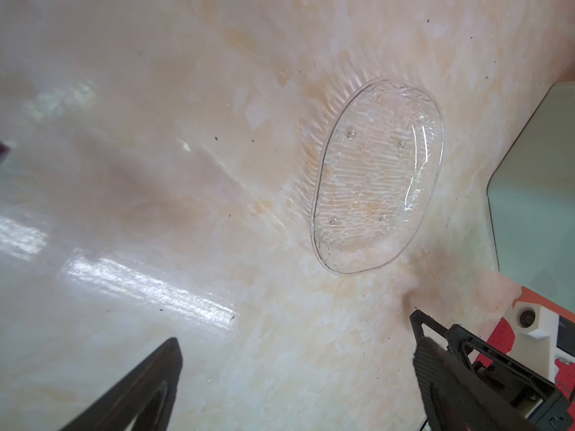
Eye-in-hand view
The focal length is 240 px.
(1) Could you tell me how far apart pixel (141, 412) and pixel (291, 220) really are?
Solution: Roughly 125 mm.
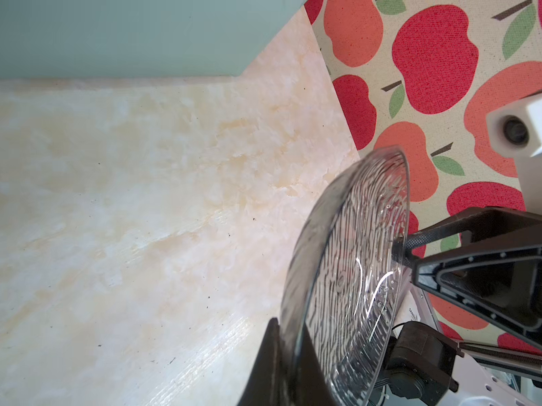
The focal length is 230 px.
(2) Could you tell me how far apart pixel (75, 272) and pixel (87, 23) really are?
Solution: Roughly 203 mm.
